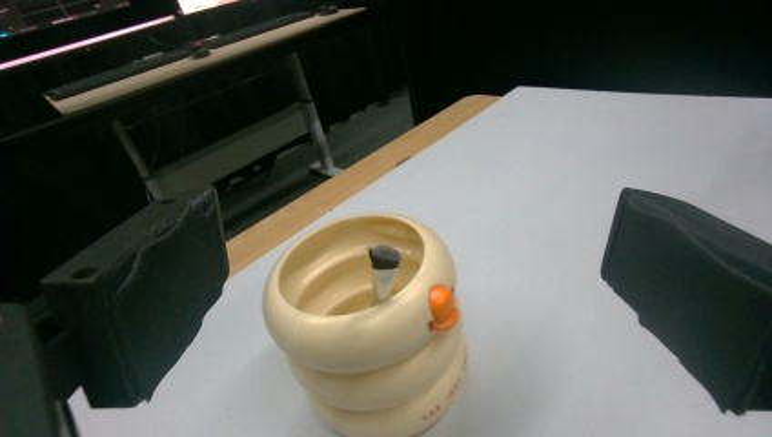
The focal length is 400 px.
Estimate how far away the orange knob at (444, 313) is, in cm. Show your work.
True span ≈ 2.1 cm
Endpoints: (444, 286), (444, 330)
Span in pixels = 330 − 286 = 44 px
Depth = focal length × true span ÷ span in pixels = 400 × 2.1 ÷ 44 = 19.1 cm
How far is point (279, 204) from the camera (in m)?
1.863
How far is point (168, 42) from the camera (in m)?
1.388
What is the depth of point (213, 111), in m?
1.684
